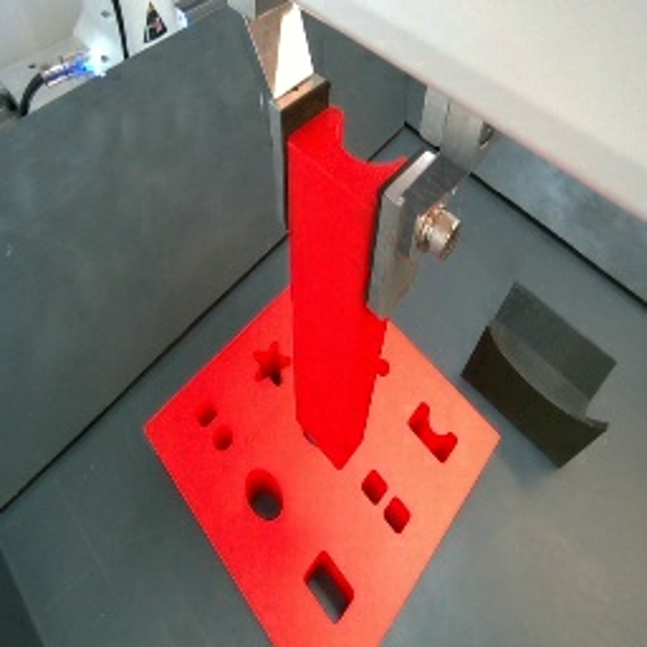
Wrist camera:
- camera to the flat red board at x=218, y=418 distance pls
[centimetres]
= 34.9
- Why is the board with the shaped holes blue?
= The board with the shaped holes is red, not blue.
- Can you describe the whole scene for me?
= A metal gripper holds a long red piece with a curved notch in its top, above a flat red board with holes of various shapes. A dark block with a curved surface sits to the right on a gray surface. Gray panels stand around the work area, and some white equipment with a cable is visible at the top left.
- Range to pixel x=519, y=236 (centimetres)?
= 53.5
- Range to pixel x=102, y=592 (centimetres)?
= 32.9
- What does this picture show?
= It shows a robot gripper holding a long red piece over a red board with cutouts, with a dark curved block nearby.
- Let me know the depth of pixel x=279, y=557. [centimetres]
= 30.2
